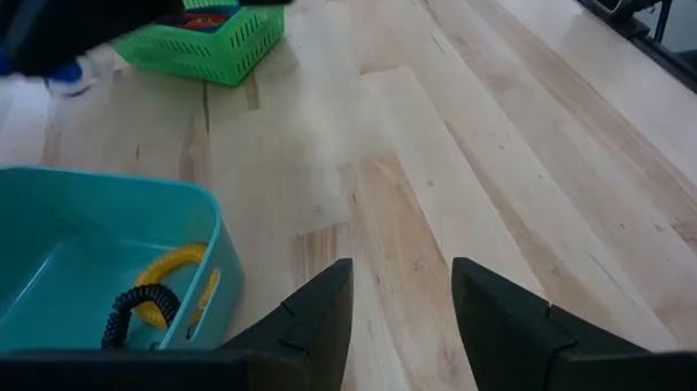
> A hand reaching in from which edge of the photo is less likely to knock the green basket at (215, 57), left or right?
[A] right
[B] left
[A] right
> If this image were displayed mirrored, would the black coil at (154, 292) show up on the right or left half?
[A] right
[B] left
[A] right
